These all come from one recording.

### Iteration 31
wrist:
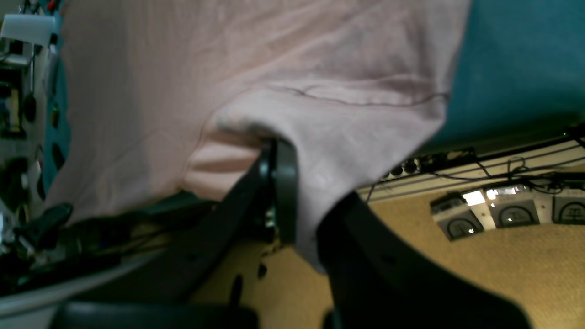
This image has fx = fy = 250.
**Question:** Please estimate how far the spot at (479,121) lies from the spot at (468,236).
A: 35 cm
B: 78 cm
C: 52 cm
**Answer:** B

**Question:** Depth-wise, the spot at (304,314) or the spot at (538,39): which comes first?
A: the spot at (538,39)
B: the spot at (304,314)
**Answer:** A

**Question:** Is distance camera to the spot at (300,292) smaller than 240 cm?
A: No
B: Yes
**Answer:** B


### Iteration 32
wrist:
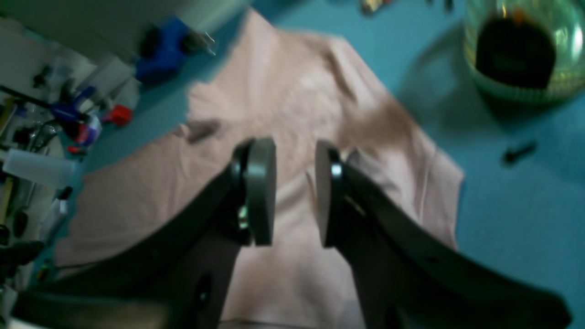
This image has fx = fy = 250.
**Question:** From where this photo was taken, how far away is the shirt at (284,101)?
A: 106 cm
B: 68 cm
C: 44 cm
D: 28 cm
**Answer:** D

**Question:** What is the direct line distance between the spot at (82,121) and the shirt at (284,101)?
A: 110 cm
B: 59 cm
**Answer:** B

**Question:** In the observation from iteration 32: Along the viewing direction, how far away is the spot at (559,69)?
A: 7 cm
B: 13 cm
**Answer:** B

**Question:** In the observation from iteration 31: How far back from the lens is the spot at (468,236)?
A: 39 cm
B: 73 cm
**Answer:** B

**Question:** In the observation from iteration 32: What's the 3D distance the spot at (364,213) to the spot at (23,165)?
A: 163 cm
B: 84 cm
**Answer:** B

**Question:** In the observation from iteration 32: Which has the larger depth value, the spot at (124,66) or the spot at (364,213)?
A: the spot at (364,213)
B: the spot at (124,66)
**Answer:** B

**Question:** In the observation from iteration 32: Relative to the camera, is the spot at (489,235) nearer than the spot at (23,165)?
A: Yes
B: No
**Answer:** A

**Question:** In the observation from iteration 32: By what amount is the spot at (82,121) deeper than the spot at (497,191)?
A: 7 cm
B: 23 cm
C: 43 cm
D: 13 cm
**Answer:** C

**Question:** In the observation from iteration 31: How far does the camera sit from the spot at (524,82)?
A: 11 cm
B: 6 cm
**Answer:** A

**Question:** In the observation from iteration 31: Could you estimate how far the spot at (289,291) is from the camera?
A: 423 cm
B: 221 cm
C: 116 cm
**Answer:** C

